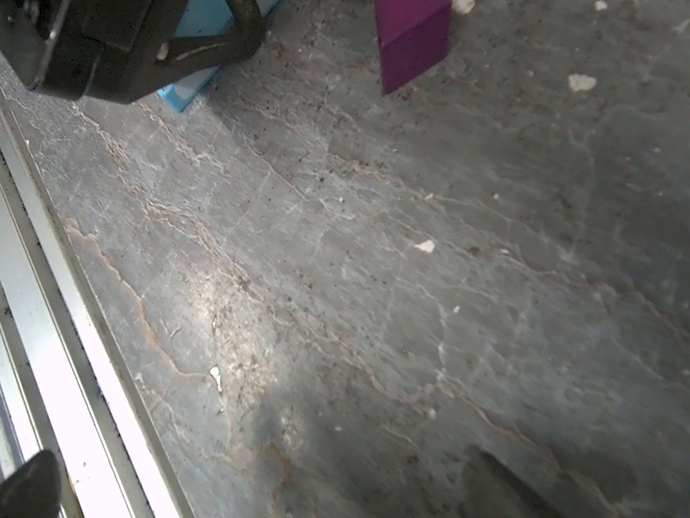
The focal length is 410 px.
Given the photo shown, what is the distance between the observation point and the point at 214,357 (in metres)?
0.15

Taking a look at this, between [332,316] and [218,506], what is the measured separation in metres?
0.08

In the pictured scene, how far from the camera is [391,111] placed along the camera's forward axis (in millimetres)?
160

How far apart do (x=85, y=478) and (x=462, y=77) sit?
0.686 ft

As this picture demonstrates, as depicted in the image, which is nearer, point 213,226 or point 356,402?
point 356,402

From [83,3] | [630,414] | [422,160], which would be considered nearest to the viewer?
[83,3]

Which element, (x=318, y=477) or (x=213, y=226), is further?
(x=213, y=226)

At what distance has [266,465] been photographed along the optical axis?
0.14 m

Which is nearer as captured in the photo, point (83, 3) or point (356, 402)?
point (83, 3)

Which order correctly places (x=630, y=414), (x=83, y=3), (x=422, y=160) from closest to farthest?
(x=83, y=3), (x=630, y=414), (x=422, y=160)

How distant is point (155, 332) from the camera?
161 millimetres

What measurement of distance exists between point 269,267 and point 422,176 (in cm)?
6.5

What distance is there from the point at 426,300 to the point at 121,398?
0.418 feet

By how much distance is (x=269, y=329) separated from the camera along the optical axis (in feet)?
0.50

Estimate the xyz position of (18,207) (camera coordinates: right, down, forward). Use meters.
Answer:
(-0.175, -0.025, 0.190)

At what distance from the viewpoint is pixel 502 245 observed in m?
0.15

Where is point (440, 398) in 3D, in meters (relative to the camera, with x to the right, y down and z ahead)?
(0.029, 0.041, 0.141)

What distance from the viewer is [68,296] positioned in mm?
172

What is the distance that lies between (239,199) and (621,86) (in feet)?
0.45

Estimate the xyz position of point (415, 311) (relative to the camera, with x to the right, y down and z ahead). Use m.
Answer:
(0.022, 0.016, 0.146)

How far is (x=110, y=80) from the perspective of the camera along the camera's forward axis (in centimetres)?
10.7

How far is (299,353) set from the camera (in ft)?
0.49

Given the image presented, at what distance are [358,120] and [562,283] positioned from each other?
3.40 inches
